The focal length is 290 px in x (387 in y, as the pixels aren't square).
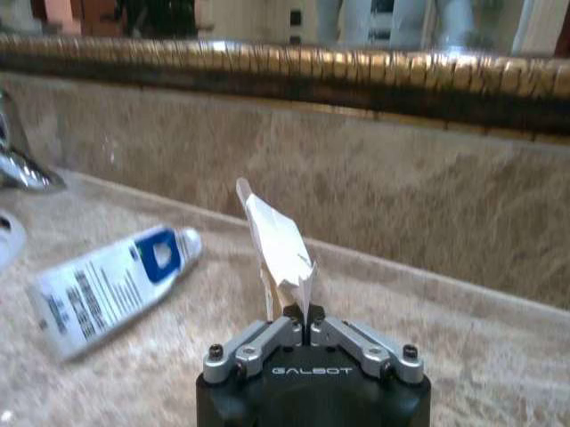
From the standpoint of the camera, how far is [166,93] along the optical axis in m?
0.431

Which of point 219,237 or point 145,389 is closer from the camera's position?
point 145,389

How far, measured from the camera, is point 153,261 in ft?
0.883

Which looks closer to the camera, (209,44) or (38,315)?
(38,315)

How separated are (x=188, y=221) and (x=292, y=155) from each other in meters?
0.167

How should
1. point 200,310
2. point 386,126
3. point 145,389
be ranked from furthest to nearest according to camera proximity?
1. point 386,126
2. point 200,310
3. point 145,389

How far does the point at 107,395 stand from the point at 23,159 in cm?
43.7

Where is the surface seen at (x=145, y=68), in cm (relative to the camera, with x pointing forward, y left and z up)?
(43.2, 21.2, 16.9)

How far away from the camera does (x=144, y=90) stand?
0.448 m

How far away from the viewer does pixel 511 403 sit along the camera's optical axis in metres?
0.204

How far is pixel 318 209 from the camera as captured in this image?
370mm

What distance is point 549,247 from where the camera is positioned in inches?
11.05

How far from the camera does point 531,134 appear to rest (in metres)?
0.273

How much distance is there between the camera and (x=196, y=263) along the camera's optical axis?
1.079ft

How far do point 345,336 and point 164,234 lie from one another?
0.203m

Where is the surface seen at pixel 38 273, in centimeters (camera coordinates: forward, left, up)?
(29.5, 25.4, -4.2)

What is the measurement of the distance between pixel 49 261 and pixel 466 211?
0.451 metres
